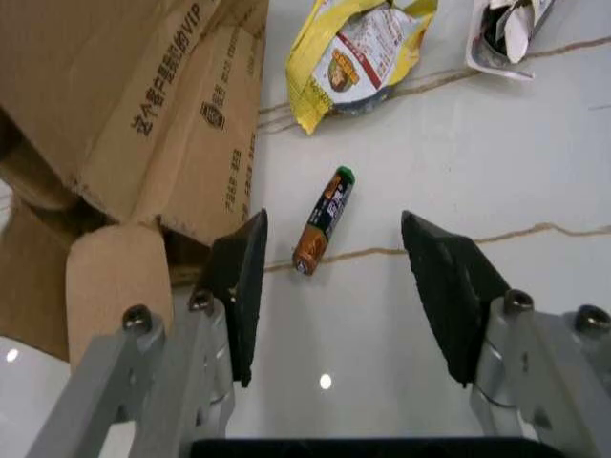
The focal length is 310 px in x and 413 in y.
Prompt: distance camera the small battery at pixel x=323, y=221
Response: About 0.130 m

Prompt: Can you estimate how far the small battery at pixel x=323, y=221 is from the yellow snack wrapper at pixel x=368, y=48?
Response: About 0.084 m

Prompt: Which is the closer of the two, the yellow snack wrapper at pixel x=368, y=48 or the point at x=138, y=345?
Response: The point at x=138, y=345

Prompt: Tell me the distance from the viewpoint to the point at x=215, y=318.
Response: About 0.081 m

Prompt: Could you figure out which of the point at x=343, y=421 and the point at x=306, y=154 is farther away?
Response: The point at x=306, y=154

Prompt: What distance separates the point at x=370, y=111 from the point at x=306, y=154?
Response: About 0.043 m

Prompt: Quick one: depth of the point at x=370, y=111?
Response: About 0.175 m

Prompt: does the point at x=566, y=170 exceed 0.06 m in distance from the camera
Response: Yes

